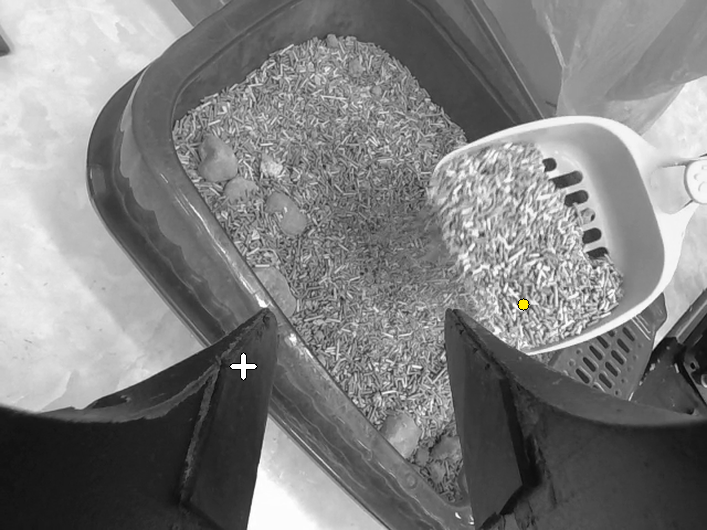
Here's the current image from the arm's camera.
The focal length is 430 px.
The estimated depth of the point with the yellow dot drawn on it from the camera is twenty centimetres.
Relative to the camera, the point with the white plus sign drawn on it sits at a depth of eleven centimetres.
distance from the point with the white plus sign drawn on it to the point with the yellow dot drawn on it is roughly fourteen centimetres
